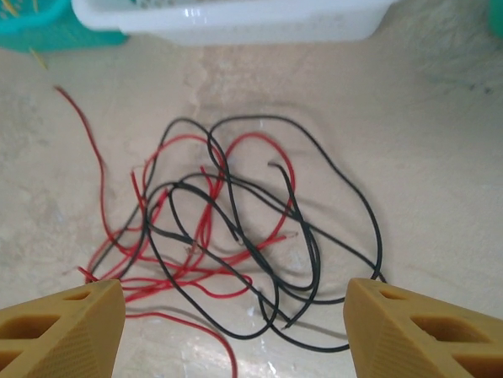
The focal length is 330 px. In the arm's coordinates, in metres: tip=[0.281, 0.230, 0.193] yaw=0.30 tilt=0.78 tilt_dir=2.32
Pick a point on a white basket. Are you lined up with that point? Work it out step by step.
White basket: at (198, 9)
Where the gripper would land, going straight down: (329, 265)
Offset right in the image ≈ -0.055 m
Offset up in the image ≈ 0.163 m
Image right, in the arm's axes = (cos(yaw), sin(yaw)) = (cos(0.30), sin(0.30)) = (0.955, 0.296)
Image up, in the arm's axes = (-sin(yaw), cos(yaw)) = (-0.296, 0.955)
Move = offset right * image right + offset up * image up = -0.055 * (0.955, 0.296) + 0.163 * (-0.296, 0.955) = (-0.101, 0.139) m
Goal = tip + move = (0.281, 0.230) + (-0.101, 0.139) = (0.180, 0.369) m
Length of the move = sqrt((-0.101)^2 + 0.139^2) = 0.172 m
Lined up (within 0.02 m)? 0.172 >= 0.02, so no
